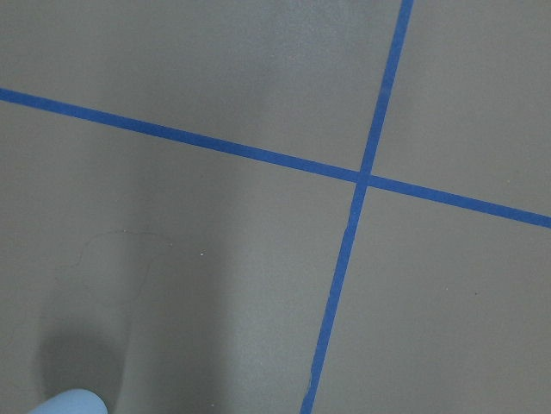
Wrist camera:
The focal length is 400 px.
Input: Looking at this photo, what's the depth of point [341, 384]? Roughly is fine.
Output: approx. 37 cm
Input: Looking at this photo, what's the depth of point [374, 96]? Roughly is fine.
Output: approx. 35 cm
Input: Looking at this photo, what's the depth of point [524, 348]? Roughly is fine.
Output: approx. 38 cm
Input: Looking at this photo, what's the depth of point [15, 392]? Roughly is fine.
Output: approx. 36 cm
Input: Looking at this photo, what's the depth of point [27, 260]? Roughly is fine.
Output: approx. 35 cm
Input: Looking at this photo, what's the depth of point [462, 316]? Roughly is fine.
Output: approx. 37 cm
